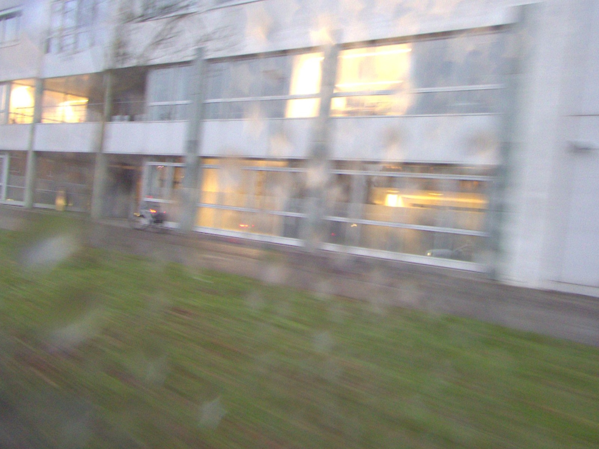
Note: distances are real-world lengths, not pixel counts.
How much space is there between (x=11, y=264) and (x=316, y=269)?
18.4ft

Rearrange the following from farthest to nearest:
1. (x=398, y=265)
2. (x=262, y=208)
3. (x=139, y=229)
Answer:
(x=139, y=229) > (x=262, y=208) > (x=398, y=265)

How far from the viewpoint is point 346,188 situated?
17270 millimetres

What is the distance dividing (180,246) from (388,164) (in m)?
6.53

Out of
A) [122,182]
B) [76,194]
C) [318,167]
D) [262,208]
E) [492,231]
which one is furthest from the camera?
[76,194]

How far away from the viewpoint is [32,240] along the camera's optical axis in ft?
29.8

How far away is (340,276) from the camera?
25.4 feet

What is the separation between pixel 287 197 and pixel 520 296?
7.62m

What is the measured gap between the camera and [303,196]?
13846 millimetres

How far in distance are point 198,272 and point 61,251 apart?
3.38 meters

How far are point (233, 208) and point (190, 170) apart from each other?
227 cm

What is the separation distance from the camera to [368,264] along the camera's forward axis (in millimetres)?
10474

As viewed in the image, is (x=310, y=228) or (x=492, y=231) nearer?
(x=492, y=231)

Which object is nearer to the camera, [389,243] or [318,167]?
[389,243]

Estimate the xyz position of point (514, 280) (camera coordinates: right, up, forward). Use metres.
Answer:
(5.38, -1.35, 8.88)

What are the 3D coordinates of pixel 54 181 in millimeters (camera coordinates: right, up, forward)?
(-16194, 2726, 25838)

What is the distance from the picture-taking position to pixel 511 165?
9.07 meters

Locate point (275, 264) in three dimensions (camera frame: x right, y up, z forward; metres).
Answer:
(-0.54, -0.90, 8.68)

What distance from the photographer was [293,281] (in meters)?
6.65

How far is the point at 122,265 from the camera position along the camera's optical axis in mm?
6825

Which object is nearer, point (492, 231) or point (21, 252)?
point (21, 252)

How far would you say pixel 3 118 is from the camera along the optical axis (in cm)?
2092

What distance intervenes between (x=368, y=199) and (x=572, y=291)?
30.8 feet
